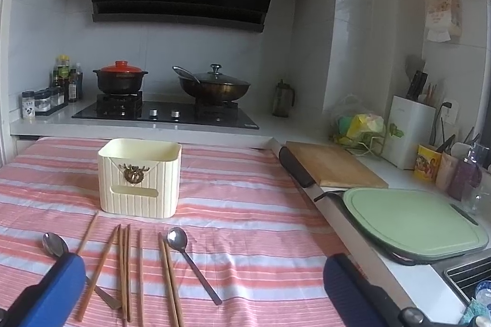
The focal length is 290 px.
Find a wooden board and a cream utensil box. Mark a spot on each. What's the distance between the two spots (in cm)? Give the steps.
Wooden board: pixel (332, 167), depth ≈ 72.7 cm
Cream utensil box: pixel (138, 173), depth ≈ 53.0 cm
Gap across the image ≈ 46.8 cm
Depth gap = 72.7 - 53.0 = 19.7 cm
Distance = √(gap across the image² + depth gap²) = √(46.8² + 19.7²) = 50.8 cm
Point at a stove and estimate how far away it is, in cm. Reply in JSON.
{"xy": [131, 107], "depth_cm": 119.4}
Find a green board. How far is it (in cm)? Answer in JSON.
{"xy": [418, 226], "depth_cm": 46.1}
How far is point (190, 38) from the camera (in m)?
1.395
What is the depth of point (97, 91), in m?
1.457
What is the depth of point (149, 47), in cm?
139.9
